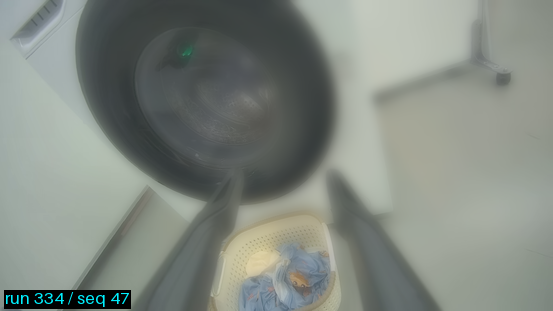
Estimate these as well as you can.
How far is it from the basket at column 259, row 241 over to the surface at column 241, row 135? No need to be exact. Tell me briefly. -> Approximately 30cm.
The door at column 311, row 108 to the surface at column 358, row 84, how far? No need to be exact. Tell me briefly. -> It comes to 9cm.
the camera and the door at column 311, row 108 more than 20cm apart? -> yes
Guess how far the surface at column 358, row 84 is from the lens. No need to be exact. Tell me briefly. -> Its depth is about 36cm.
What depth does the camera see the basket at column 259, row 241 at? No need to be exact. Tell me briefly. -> 58cm or so.
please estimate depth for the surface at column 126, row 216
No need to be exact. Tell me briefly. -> I'd say 109cm.
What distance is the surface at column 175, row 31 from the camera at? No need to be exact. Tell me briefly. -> That's 34cm.
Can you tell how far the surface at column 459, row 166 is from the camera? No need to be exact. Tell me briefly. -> That's 59cm.
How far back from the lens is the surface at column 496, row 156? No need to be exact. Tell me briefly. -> About 56cm.
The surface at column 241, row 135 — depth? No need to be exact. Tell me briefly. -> It's about 47cm away.
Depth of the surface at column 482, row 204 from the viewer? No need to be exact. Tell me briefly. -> The camera is 49cm from the surface at column 482, row 204.
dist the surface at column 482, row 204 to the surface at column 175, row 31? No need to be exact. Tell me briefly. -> About 75cm apart.
